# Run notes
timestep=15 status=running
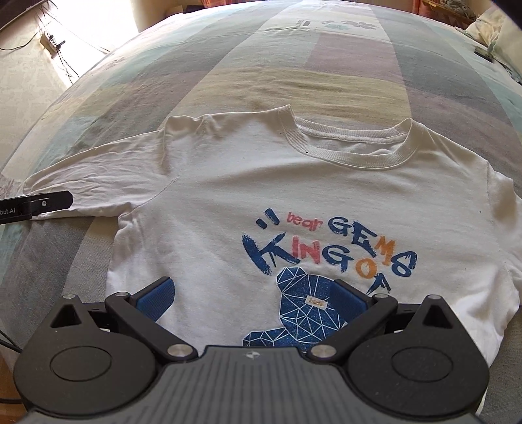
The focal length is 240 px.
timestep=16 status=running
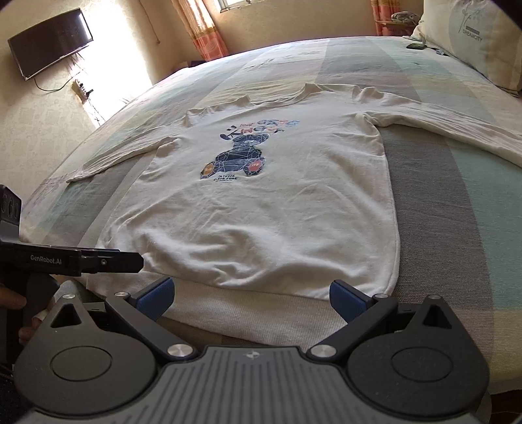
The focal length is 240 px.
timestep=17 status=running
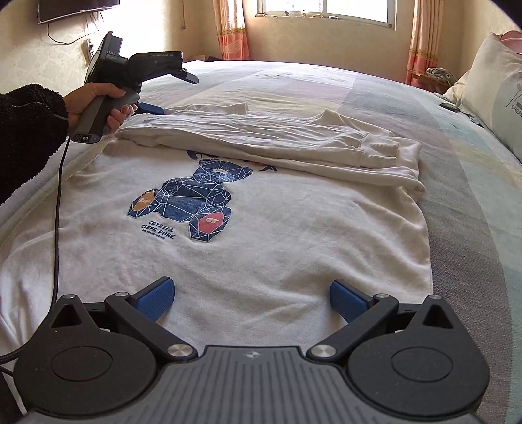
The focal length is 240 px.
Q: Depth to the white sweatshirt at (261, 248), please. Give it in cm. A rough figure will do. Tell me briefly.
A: Looks like 17 cm.
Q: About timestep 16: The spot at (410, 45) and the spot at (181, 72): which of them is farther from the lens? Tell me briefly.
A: The spot at (181, 72), I'd say.
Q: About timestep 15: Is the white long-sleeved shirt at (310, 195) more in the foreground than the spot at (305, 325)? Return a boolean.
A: false
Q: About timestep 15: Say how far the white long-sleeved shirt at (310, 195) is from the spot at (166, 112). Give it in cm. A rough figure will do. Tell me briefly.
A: ~27 cm
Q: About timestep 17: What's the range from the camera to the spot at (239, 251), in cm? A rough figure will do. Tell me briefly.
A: About 17 cm from the camera.
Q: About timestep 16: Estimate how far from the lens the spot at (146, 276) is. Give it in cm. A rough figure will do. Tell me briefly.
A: Roughly 26 cm.
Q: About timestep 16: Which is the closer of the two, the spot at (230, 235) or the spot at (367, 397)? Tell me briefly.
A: The spot at (367, 397) is nearer the lens.
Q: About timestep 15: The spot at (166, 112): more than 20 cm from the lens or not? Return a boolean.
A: true
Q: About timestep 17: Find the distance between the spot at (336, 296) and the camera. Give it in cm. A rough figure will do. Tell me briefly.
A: The camera is 13 cm from the spot at (336, 296).
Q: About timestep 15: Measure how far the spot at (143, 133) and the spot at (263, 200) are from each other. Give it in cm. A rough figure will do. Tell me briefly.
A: Looks like 22 cm.
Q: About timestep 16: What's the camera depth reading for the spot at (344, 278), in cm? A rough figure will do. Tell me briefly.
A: Maybe 19 cm.
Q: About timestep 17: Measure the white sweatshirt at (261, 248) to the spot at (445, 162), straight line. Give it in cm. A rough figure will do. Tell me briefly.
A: That's roughly 33 cm.
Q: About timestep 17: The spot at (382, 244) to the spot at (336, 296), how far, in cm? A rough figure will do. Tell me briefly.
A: approx 7 cm
